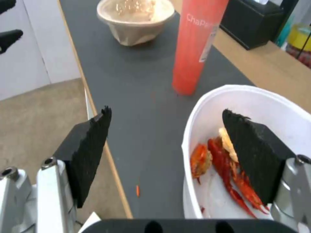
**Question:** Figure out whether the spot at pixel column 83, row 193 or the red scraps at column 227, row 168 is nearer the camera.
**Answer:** Closer: the spot at pixel column 83, row 193

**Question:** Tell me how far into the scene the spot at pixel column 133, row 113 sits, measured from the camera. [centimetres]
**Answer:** 33.5 cm, roughly.

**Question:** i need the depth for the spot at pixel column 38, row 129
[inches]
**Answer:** It's 45.4 in away.

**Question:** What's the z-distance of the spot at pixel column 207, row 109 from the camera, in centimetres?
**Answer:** Looks like 23.7 cm.

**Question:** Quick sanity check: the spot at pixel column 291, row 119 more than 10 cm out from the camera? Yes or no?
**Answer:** Yes.

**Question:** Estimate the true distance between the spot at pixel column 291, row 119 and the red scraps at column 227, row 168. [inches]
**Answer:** About 4.5 in, straight-line.

